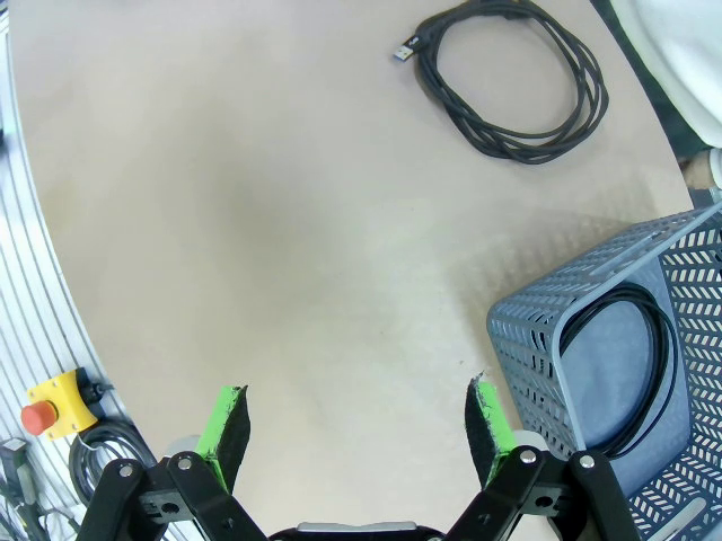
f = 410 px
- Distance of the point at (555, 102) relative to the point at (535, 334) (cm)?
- 23.0cm
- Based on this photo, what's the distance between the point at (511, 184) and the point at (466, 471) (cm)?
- 25.3cm
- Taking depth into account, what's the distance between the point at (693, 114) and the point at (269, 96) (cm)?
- 46.3cm
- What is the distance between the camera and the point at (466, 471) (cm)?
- 32.7cm
